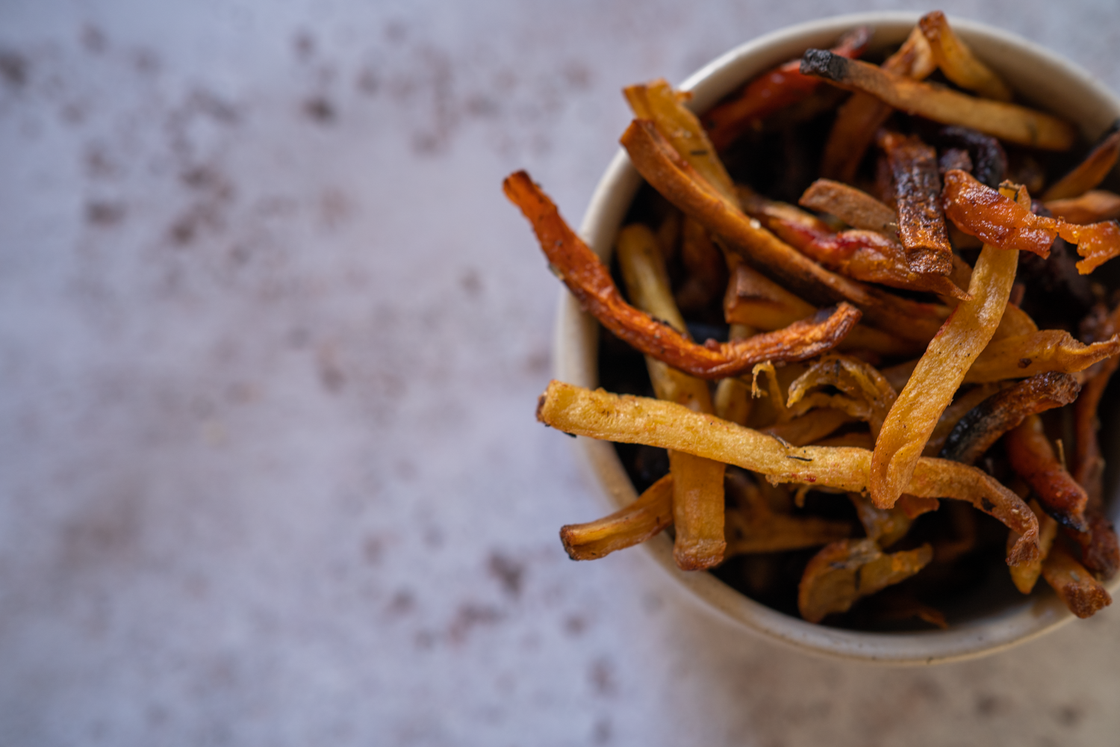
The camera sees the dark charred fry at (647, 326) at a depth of 18 cm.
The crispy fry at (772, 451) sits 17 cm from the camera.
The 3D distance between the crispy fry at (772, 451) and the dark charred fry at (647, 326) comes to 3 cm.
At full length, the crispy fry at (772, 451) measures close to 9 cm.
